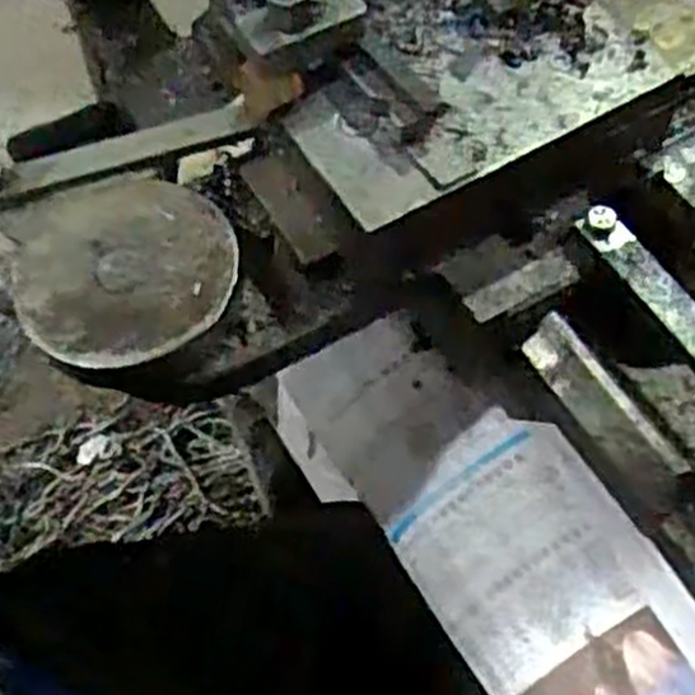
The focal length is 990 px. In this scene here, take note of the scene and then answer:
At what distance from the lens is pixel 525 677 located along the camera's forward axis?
1.679 feet

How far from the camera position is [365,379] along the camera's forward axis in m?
0.588

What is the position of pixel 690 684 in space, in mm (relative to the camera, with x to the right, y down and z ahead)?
(162, 158, 477)

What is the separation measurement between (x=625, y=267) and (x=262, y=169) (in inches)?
7.07

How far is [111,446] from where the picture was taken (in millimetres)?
1334

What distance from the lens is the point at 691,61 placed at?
0.516 meters

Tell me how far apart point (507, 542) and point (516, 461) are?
0.043 meters

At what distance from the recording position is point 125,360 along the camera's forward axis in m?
0.421

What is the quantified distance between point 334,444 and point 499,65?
25.0 cm

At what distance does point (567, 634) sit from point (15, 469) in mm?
995

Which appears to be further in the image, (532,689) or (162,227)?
(532,689)

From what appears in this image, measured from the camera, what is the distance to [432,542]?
54.6cm

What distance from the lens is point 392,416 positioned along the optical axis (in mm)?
579

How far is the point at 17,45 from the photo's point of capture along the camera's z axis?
139.3 centimetres

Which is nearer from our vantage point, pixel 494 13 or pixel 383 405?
pixel 494 13

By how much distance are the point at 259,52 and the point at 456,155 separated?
97 millimetres

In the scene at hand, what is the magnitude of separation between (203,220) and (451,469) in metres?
0.203

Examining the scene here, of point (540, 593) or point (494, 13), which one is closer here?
point (494, 13)

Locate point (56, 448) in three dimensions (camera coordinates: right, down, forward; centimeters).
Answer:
(-39.3, 13.6, 135.5)

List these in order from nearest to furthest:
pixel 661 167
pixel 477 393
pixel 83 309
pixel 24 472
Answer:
pixel 83 309 → pixel 661 167 → pixel 477 393 → pixel 24 472

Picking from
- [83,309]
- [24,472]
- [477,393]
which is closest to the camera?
[83,309]

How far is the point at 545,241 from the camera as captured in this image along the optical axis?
47.7cm

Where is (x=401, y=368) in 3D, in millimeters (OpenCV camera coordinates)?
(31, 12, 576)
